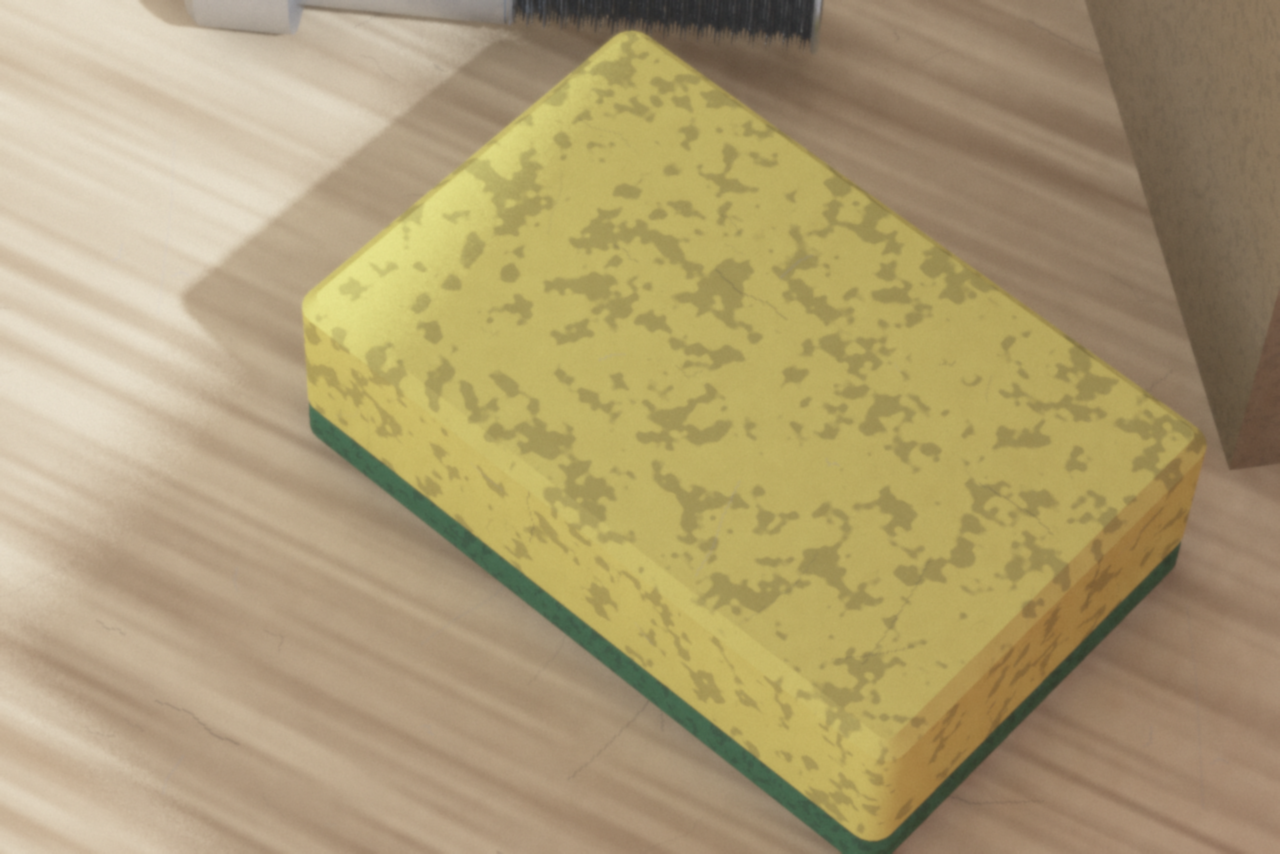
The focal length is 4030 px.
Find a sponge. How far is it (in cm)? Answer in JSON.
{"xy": [750, 439], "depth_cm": 53.0}
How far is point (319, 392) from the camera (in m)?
0.554
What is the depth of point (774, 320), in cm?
54.1
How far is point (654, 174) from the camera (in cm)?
55.4
